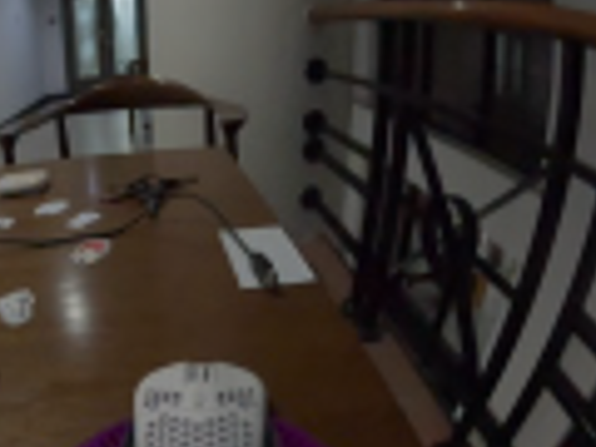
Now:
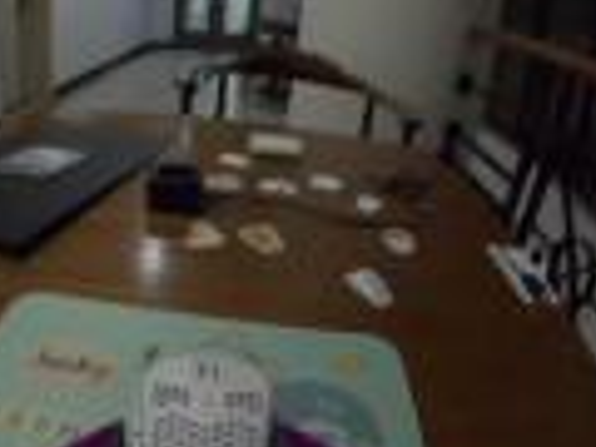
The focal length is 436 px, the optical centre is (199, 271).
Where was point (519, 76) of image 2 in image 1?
[409, 57]
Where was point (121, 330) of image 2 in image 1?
out of view
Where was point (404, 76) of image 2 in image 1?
[251, 80]
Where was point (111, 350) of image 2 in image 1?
out of view
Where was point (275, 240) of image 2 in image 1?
out of view
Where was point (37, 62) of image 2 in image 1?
out of view
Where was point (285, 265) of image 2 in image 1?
out of view
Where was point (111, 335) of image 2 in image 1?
out of view
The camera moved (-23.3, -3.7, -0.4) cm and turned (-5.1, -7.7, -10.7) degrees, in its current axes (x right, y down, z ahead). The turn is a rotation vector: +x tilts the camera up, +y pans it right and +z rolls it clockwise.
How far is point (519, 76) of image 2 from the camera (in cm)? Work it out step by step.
Same point in image 1: (409, 57)
Lens distortion: too large to triangulate
Depth ≈ 305.7 cm
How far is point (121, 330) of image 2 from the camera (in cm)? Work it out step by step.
Same point in image 1: out of view, so can't triangulate
Depth ≈ 27.0 cm
